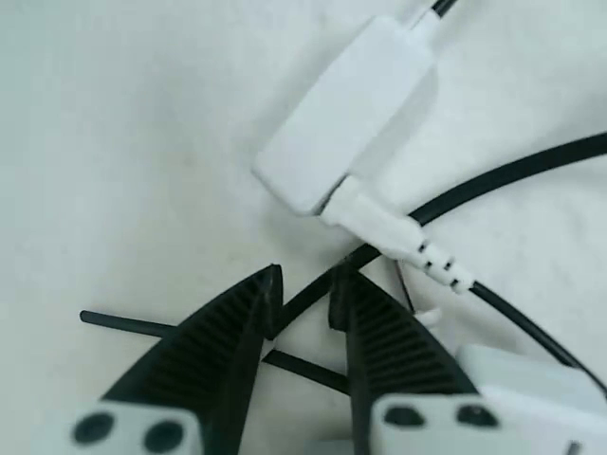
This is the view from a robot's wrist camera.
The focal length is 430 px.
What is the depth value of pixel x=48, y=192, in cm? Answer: About 16.7cm.
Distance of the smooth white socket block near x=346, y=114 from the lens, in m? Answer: About 0.102m from the camera.
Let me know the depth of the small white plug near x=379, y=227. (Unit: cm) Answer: I'd say 10.6cm.
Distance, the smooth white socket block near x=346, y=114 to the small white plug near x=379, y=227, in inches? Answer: It's about 1.1in.
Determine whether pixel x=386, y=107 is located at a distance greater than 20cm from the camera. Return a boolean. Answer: False
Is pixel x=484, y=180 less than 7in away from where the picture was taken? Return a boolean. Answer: True
